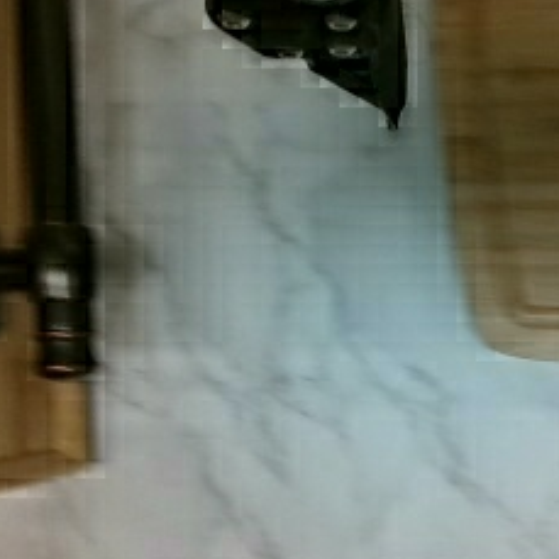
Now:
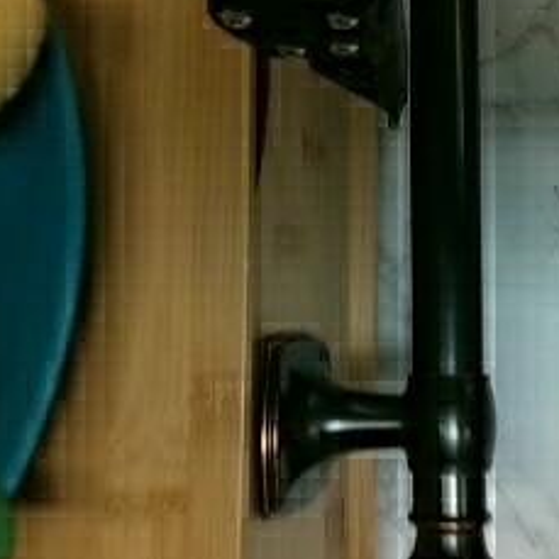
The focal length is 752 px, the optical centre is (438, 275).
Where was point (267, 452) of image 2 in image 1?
out of view
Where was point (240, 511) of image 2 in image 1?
out of view
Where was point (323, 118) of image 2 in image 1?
out of view
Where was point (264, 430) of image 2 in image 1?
out of view
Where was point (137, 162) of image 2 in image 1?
out of view
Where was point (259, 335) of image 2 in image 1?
out of view
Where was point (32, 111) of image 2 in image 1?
out of view
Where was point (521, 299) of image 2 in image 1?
[197, 198]
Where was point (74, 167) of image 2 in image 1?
out of view
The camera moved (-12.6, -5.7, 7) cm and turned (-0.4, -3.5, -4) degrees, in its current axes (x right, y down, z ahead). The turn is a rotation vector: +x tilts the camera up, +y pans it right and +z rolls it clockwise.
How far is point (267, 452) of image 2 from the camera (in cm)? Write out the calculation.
In image 1: out of view, so can't triangulate
Depth ≈ 19.8 cm
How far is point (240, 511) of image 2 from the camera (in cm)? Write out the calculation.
In image 1: out of view, so can't triangulate
Depth ≈ 18.2 cm
